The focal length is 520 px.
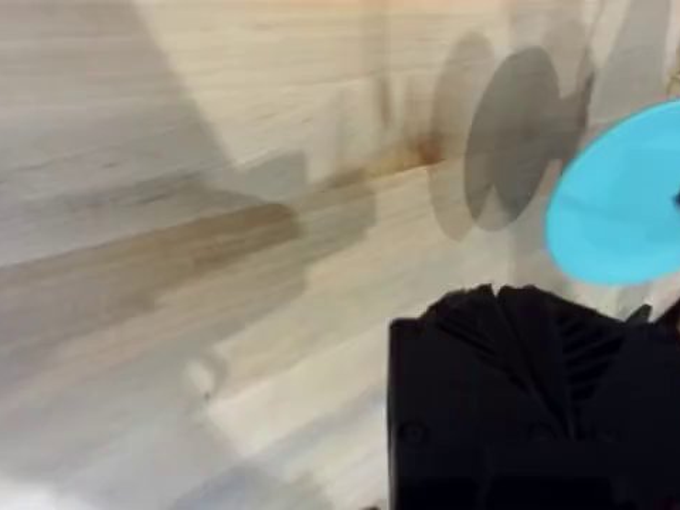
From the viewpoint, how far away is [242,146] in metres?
0.19

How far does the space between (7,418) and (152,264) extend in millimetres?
68

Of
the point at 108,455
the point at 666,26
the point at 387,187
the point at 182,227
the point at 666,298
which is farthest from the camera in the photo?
the point at 666,298

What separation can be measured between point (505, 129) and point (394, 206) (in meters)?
0.09

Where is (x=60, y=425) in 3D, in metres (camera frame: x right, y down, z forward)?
(-0.100, 0.062, 0.193)

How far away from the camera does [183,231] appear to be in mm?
192

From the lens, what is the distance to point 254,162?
198mm

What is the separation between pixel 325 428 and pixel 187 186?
0.18m

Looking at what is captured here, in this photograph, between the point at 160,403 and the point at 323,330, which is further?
the point at 323,330

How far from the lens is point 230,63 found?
6.93 inches

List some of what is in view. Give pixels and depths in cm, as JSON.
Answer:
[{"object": "bright turquoise round plate", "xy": [658, 187], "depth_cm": 25.1}]

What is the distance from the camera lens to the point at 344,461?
33.3 centimetres

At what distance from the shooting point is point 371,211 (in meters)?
0.25

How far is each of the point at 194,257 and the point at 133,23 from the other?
82 mm

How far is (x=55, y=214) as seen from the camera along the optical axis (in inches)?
6.38

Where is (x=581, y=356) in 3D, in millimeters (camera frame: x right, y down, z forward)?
(72, 30, 150)

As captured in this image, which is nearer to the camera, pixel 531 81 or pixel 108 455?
pixel 108 455

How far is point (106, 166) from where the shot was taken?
0.17 meters
